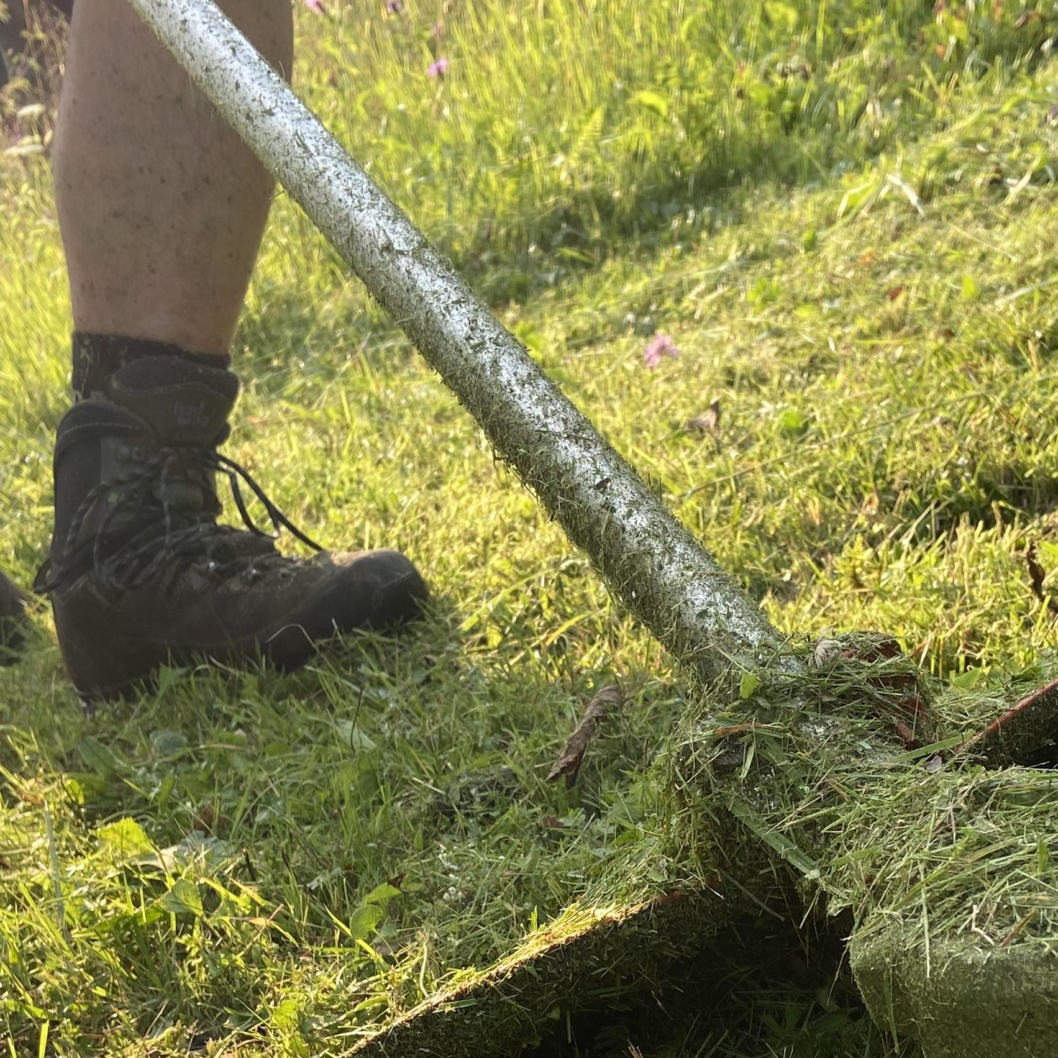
[request] Out of the black trimmer guard at 691,930 and the hiking boot at 181,542, which is closer in?
[reply] black trimmer guard
[request] Find the distance between the black sock at 118,355 and the camera. Use m. Leave out the unit.
[reply] 1.21
